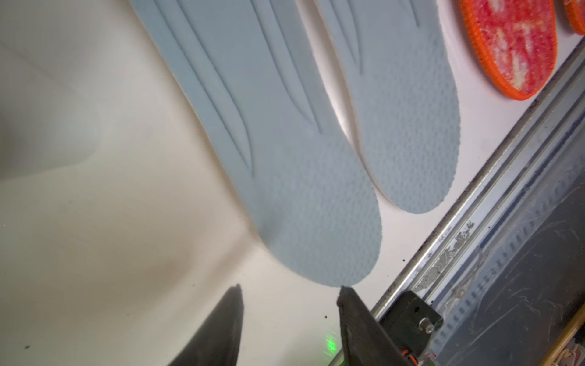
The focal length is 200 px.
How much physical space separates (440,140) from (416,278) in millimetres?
121

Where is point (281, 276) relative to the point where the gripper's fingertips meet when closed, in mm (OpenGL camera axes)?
(-8, -14, -53)

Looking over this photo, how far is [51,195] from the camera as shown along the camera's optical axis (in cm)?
9.6

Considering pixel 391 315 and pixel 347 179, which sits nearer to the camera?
pixel 347 179

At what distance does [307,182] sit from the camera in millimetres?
136

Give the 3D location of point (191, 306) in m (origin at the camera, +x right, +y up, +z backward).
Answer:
(-0.065, -0.075, -0.132)

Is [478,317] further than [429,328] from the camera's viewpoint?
Yes

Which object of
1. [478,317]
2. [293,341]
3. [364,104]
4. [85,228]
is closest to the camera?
[85,228]

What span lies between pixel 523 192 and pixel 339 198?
0.705 feet

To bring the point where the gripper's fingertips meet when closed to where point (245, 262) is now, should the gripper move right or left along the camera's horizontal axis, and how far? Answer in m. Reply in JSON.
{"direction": "left", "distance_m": 0.031}

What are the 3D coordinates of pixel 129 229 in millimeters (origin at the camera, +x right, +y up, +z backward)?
(-87, -24, -110)

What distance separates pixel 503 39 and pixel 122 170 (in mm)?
259

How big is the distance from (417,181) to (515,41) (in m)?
0.118

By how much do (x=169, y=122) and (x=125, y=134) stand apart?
20mm

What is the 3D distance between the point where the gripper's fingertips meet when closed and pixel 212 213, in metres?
0.063

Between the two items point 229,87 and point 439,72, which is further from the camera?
point 439,72

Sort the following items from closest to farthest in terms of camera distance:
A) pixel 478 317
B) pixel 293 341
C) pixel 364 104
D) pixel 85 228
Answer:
pixel 85 228
pixel 364 104
pixel 293 341
pixel 478 317

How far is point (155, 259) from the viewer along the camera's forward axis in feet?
0.386

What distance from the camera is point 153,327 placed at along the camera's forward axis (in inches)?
5.03

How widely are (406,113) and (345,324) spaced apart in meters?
0.133

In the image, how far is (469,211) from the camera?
0.194m

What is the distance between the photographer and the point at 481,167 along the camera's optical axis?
18.7cm

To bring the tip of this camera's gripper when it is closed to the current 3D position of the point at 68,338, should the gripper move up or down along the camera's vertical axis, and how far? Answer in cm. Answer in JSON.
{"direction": "down", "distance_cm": 3.1}

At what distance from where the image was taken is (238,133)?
114 mm

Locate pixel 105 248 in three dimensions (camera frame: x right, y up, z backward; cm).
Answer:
(-9.9, -3.3, -10.8)

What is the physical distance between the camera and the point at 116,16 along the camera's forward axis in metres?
0.087

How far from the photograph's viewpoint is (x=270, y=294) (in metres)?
0.149
